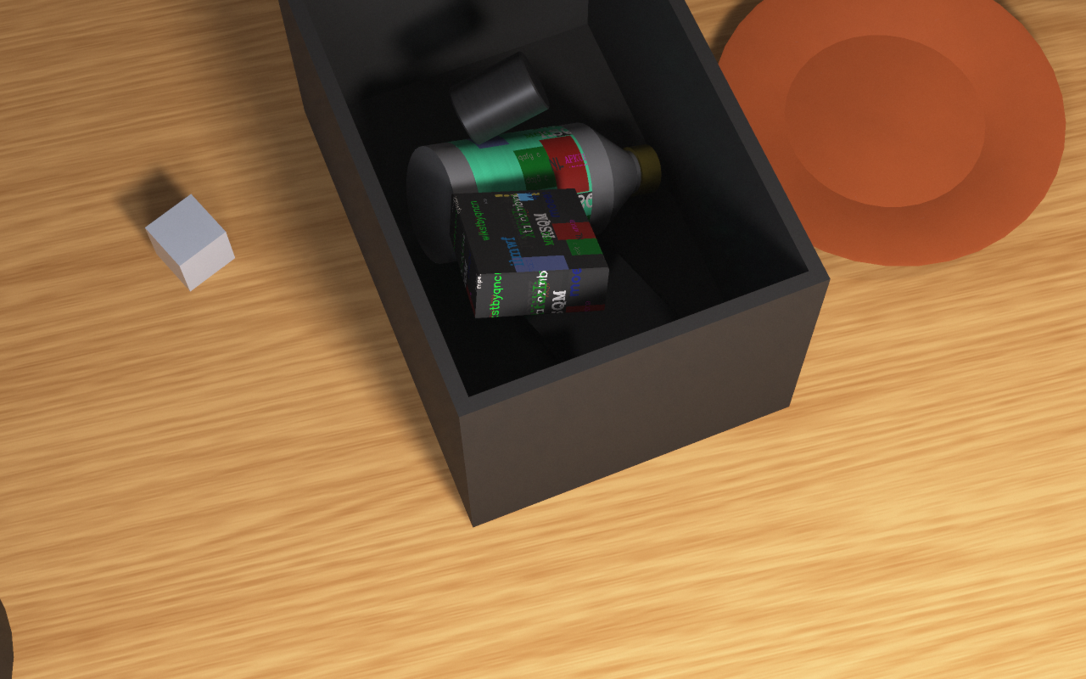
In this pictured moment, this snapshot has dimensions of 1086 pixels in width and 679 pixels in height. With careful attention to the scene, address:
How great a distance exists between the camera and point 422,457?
1.039 meters

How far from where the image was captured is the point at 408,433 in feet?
3.430

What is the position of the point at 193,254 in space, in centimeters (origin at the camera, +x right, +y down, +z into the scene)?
(-20.7, -5.1, 105.6)

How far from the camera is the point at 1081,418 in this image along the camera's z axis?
104.8 centimetres

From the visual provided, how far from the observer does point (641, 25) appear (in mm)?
1036

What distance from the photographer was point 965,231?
1084mm

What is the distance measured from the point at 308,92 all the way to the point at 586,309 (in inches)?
9.18

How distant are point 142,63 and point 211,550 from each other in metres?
0.336

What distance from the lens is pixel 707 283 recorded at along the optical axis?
3.549 ft

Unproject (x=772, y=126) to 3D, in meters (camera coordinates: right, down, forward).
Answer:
(0.145, -0.134, 1.122)

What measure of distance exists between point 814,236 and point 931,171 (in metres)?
0.093

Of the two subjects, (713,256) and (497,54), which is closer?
(713,256)

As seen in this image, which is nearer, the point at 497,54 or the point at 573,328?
the point at 573,328

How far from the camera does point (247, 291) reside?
108.4 centimetres

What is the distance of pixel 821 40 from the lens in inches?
45.28

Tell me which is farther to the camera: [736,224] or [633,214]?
[633,214]

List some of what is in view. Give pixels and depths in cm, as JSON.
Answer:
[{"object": "bottle", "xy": [523, 170], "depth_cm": 101.1}, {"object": "box", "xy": [527, 253], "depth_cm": 93.8}]

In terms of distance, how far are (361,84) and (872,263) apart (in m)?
0.336
